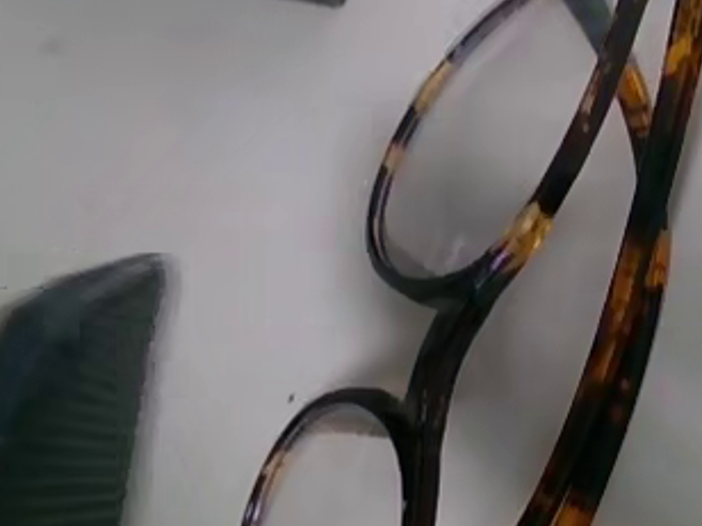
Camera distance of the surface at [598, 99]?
The surface at [598, 99] sits about 12.4 cm away.
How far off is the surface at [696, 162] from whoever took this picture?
12.3 cm.
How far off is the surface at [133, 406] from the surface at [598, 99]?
They're about 7.5 cm apart.
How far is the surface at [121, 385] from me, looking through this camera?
8.8 cm, roughly.
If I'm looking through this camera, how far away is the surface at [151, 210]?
About 17.1 cm.
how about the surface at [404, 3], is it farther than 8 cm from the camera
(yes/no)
Yes
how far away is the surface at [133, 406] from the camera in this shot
That's 9.1 cm.
